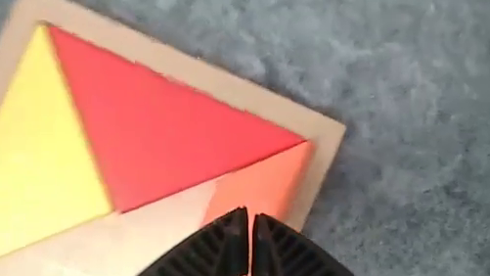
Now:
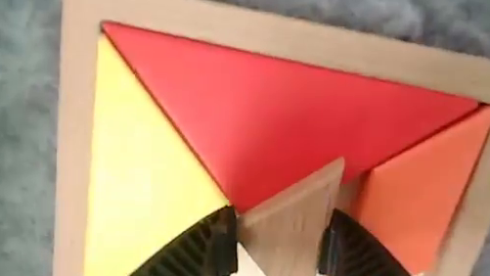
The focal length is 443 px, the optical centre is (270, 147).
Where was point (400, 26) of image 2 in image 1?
[252, 73]
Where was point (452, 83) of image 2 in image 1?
[280, 118]
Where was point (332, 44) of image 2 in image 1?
[201, 73]
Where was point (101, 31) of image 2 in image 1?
[36, 27]
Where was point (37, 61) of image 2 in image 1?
out of view
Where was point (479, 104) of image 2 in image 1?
[298, 138]
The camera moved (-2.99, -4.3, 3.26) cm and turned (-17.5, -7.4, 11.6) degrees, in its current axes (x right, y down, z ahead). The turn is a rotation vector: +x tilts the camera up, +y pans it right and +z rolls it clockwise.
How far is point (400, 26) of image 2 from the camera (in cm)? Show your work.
Same point in image 1: (252, 73)
Lens distortion: small
With the camera's turn undone = (252, 73) rotated by (17.5, 7.4, -11.6) degrees = (280, -78)
Shift in x = 280 - 400 = -120 px
Pixels from centre = 280 - 270 = 10 px
Depth = (focal length * move right - pixels from centre * move ahead) / shift = (443 * (-2.99) - 10 * 3.26) / (-120) = (-1324.57 - 32.6) / (-120) = -1357.17 / (-120) = 11.3 cm
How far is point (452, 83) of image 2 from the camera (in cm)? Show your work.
Same point in image 1: (280, 118)
Lens distortion: small
With the camera's turn undone = (280, 118) rotated by (17.5, 7.4, -11.6) degrees = (319, -33)
Shift in x = 319 - 452 = -133 px
Pixels from centre = 319 - 270 = 49 px
Depth = (focal length * move right - pixels from centre * move ahead) / shift = (443 * (-2.99) - 49 * 3.26) / (-133) = (-1324.57 - 159.74) / (-133) = -1484.31 / (-133) = 11.2 cm
